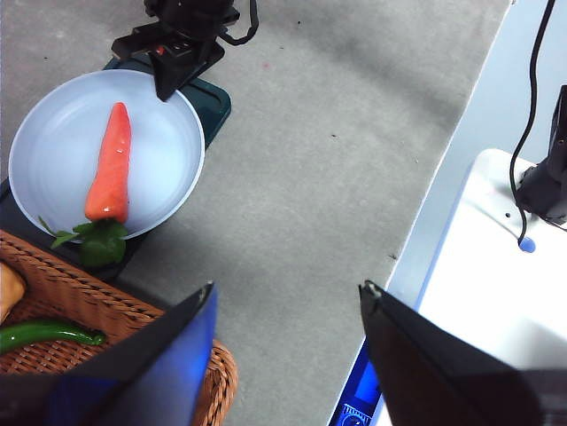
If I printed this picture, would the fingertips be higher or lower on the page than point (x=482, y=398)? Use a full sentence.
The fingertips are higher in the picture.

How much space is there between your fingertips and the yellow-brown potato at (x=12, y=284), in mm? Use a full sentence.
The Euclidean distance from the gripper fingertips to the yellow-brown potato at (x=12, y=284) is 329 mm.

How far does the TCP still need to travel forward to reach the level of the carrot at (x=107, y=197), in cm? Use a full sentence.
Measured along the approach axis, the fingertips are short of the carrot at (x=107, y=197) by 26 cm.

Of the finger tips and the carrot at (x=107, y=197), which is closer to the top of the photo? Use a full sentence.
The carrot at (x=107, y=197) is closer to the top edge than the finger tips.

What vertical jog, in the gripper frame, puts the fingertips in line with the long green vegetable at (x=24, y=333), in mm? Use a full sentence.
The up/down move of the end effector in its own frame that lines it up with the long green vegetable at (x=24, y=333) is 146 mm down.

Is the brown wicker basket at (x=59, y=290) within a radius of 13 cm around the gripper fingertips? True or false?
False

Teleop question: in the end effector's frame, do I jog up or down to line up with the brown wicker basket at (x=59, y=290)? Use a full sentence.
For pointing at the brown wicker basket at (x=59, y=290), the required vertical shift in the gripper's own frame is down.

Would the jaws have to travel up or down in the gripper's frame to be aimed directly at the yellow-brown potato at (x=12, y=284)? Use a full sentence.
For pointing at the yellow-brown potato at (x=12, y=284), the required vertical shift in the end effector's frame is down.

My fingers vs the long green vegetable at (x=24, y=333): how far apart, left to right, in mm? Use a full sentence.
The horizontal offset in the image from the tool tip to the long green vegetable at (x=24, y=333) is 228 mm left.

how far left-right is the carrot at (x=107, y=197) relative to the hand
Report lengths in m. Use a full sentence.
The lateral move that lines the hand up with the carrot at (x=107, y=197) is 0.18 m left.

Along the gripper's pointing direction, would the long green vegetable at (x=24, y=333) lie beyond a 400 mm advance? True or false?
False

